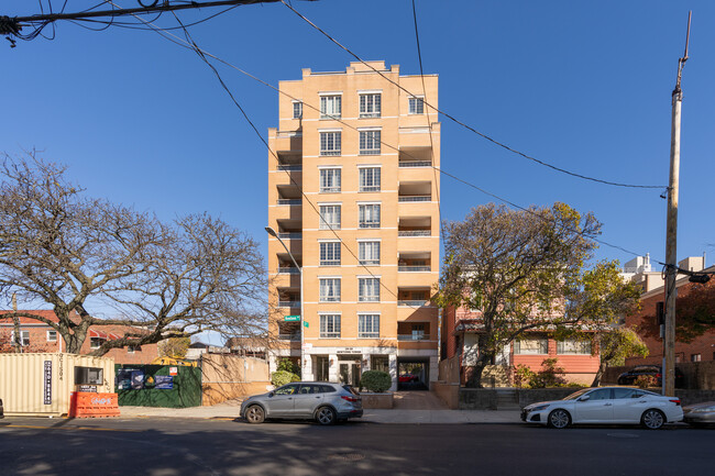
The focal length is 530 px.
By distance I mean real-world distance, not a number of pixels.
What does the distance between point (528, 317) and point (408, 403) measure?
297 inches

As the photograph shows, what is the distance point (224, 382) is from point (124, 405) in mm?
5189

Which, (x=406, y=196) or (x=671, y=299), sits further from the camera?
(x=406, y=196)

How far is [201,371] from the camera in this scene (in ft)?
85.3

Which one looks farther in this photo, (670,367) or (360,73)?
(360,73)

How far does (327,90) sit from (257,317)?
2763 centimetres

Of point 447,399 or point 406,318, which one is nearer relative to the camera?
point 447,399

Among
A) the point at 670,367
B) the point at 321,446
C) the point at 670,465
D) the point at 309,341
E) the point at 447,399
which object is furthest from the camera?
the point at 309,341

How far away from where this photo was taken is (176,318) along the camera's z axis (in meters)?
23.3

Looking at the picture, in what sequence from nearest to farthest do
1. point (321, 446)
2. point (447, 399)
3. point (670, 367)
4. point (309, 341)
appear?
point (321, 446) → point (670, 367) → point (447, 399) → point (309, 341)

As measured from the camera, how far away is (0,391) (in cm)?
2028

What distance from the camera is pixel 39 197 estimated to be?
21.3 m

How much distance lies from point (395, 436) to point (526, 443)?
10.7ft

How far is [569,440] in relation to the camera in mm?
12781

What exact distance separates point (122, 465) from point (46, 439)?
4717 mm

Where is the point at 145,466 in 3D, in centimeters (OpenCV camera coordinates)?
(-372, 402, 936)

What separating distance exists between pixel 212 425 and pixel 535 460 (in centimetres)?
1066

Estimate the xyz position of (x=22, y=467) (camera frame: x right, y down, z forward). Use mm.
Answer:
(-5800, 3981, 9227)

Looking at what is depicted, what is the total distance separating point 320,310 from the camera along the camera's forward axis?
4466 cm

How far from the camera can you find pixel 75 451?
430 inches

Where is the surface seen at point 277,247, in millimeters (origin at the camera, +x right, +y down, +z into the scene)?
(-7146, 887, 47750)

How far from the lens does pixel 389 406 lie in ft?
80.5

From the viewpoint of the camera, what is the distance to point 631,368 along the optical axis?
32.9m
